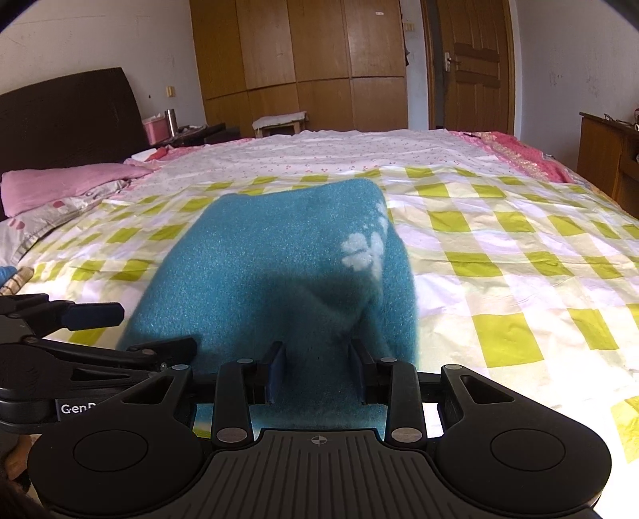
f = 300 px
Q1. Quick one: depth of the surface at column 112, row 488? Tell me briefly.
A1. About 0.03m.

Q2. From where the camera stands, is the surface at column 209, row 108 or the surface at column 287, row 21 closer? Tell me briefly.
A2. The surface at column 287, row 21 is nearer.

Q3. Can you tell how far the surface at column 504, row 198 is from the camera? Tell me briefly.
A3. 0.43m.

